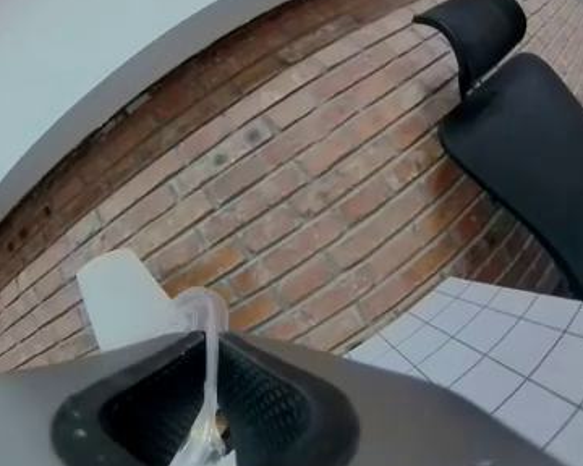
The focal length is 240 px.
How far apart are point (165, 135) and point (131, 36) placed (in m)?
0.22

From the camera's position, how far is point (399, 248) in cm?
50.4

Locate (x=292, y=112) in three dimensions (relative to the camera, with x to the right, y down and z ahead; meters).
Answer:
(0.012, -0.251, 0.491)

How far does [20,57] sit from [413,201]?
3.361ft

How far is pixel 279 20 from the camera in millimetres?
495

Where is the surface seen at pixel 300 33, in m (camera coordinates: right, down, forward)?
(0.053, -0.472, 0.500)

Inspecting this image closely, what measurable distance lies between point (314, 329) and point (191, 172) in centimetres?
40.3

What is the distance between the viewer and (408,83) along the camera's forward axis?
52.3cm

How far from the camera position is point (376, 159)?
0.51 m

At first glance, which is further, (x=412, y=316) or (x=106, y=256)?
(x=412, y=316)

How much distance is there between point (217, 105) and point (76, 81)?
12.12 inches

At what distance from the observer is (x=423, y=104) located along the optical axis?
0.52 metres

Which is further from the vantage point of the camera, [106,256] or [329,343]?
[329,343]

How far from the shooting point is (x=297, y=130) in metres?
0.49

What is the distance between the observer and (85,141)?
1.429 ft

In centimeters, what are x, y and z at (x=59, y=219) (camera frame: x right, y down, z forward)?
(-56.3, -2.7, 42.4)

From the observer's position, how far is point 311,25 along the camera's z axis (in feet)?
1.65

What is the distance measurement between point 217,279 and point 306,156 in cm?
30.3

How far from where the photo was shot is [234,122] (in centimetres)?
47.8

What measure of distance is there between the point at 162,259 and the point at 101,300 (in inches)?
6.73
